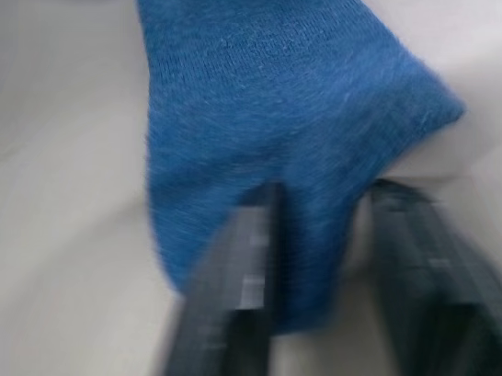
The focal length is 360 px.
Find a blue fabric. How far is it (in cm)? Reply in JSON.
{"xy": [275, 73], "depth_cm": 11.2}
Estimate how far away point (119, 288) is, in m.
0.10
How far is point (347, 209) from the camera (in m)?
0.09
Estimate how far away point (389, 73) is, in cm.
10.1
